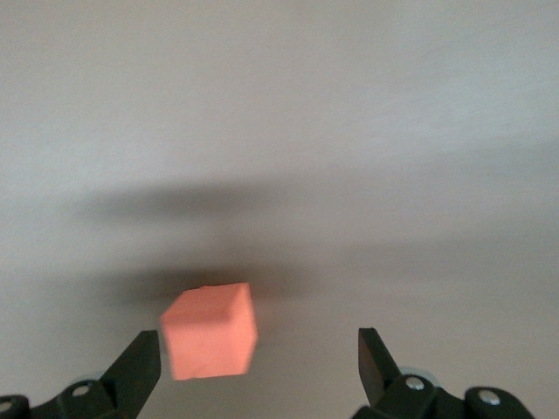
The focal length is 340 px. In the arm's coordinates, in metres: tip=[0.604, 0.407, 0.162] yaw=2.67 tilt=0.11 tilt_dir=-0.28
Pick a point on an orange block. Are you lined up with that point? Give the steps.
Orange block: at (208, 326)
Spot straight below the gripper: (286, 252)
Error right in the image ≈ -0.052 m
Error up in the image ≈ -0.037 m
Image right, in the arm's axes = (cos(yaw), sin(yaw)) = (cos(2.67), sin(2.67)) = (-0.891, 0.454)
Image up, in the arm's axes = (-sin(yaw), cos(yaw)) = (-0.454, -0.891)
Move = error right * image right + error up * image up = -0.052 * (-0.891, 0.454) + (-0.037) * (-0.454, -0.891) = (0.063, 0.009) m
Goal = tip + move = (0.604, 0.407) + (0.063, 0.009) = (0.667, 0.416) m
Distance to move = sqrt(0.063^2 + 0.009^2) = 0.064 m
Lined up (within 0.02 m)? 0.064 >= 0.02, so no
